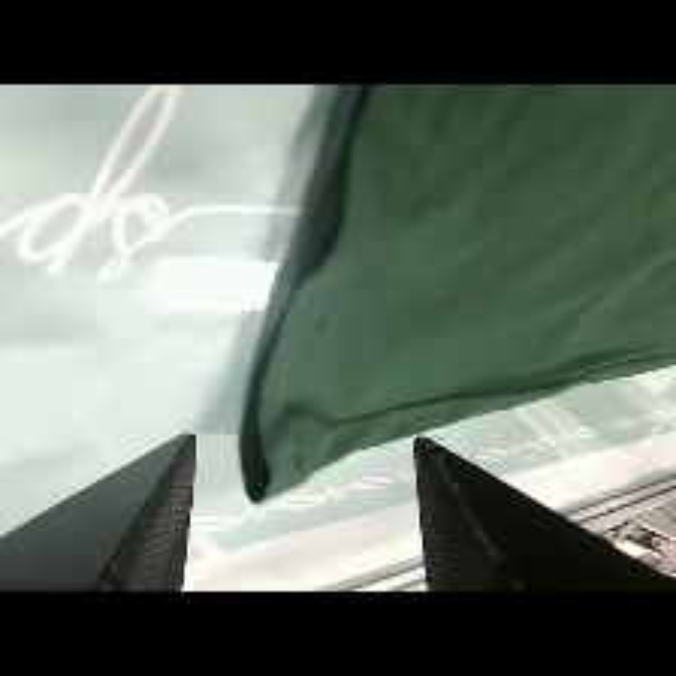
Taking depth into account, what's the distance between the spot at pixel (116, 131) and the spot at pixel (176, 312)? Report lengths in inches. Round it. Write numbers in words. two inches
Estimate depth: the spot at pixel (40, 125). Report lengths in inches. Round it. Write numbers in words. six inches
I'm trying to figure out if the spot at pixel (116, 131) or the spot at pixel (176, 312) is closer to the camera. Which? the spot at pixel (116, 131)
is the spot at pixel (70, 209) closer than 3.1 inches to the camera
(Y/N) N
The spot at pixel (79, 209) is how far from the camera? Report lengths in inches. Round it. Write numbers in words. seven inches
